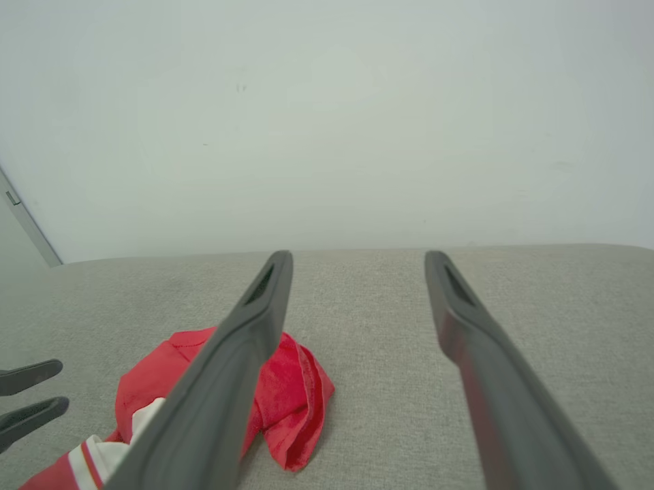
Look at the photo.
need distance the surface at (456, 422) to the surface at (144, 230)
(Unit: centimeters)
78.8
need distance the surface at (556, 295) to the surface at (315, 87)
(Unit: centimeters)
47.9
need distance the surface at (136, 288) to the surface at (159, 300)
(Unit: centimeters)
7.1
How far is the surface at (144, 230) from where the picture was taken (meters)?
0.813
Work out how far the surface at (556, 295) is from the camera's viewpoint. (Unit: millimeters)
353
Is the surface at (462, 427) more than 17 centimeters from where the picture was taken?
Yes.
